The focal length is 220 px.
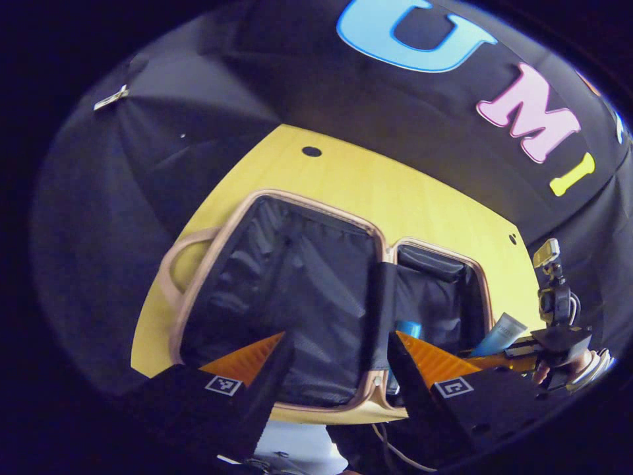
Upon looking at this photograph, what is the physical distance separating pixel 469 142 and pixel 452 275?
1.426 feet

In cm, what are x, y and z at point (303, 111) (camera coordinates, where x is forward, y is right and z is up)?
(51.2, -5.0, 41.2)

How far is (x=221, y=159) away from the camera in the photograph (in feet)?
1.98

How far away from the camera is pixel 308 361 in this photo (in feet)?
0.73

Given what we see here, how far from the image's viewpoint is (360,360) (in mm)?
234

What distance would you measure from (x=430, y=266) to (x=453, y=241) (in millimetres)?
201

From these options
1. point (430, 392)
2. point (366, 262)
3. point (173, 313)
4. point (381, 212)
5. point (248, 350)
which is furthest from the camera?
point (381, 212)

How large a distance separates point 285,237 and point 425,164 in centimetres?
53.6

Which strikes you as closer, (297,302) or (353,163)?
(297,302)

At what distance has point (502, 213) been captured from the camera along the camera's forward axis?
62.4 cm

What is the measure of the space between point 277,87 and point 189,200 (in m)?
0.45

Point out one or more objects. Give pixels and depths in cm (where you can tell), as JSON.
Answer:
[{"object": "pale tube", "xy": [503, 333]}, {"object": "suitcase", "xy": [291, 297], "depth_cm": 27.1}, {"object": "yellow desk", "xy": [384, 191], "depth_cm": 53.1}]

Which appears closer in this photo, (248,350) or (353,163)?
(248,350)

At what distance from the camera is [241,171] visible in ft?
1.46

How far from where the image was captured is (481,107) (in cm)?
30.2

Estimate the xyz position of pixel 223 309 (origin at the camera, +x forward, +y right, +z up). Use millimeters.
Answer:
(233, -118, -99)

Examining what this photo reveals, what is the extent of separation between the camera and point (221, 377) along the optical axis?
66 millimetres

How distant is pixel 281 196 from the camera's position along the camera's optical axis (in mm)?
346
